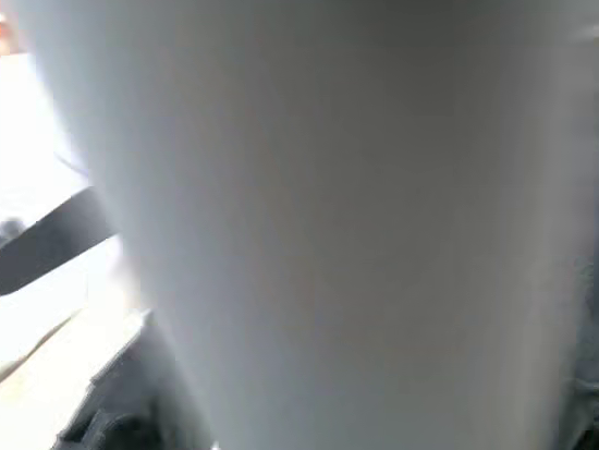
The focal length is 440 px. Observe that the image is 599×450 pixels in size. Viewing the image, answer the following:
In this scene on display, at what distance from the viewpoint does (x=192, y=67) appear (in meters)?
0.05

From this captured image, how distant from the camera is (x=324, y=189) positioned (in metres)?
0.05

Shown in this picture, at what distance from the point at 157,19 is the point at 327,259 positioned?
0.04m

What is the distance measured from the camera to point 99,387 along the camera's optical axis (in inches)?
2.72

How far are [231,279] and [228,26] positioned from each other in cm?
3.3

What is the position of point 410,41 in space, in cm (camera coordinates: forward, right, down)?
(4.1, 1.0, -1.7)

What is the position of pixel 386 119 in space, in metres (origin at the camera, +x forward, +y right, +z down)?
(0.041, 0.008, -0.010)

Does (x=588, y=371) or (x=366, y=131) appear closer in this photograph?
(x=366, y=131)

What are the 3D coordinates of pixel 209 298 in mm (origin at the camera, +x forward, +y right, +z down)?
(61, -12, 10)

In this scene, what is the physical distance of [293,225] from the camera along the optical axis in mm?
53

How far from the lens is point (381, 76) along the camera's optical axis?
4.1cm

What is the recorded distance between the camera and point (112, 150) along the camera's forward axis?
7.0 centimetres

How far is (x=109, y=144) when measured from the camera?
6.9 cm

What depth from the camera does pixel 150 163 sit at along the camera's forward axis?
0.07m

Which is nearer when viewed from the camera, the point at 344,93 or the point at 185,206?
the point at 344,93

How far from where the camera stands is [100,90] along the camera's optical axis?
63 millimetres

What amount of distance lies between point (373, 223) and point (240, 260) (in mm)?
25

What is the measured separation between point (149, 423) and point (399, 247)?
1.74 inches

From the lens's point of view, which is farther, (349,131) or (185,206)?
(185,206)
